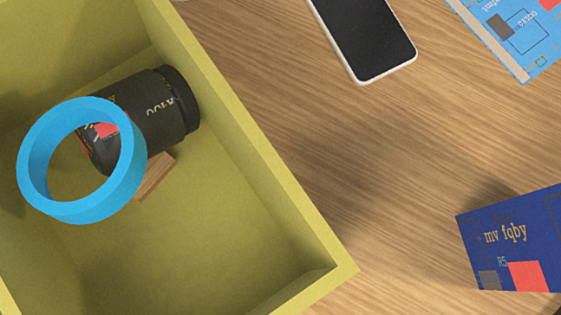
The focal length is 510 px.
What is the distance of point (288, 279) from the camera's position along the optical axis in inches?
18.97

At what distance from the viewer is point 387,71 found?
53.2cm

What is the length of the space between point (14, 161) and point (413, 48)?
0.417m

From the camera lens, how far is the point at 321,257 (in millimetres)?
363

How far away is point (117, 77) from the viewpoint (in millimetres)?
519

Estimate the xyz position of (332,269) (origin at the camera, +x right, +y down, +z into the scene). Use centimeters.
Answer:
(3.3, 7.1, 32.5)

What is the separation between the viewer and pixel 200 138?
1.670ft

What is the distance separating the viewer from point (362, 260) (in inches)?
19.41

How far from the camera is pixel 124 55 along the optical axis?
514 millimetres

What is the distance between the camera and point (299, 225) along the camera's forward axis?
36.5cm

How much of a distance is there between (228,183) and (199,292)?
0.107 m

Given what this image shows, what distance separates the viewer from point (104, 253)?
47.7cm

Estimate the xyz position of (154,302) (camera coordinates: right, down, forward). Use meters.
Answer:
(-0.118, 0.136, 0.469)

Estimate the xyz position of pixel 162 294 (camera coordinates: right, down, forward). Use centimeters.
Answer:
(-11.1, 12.9, 47.1)
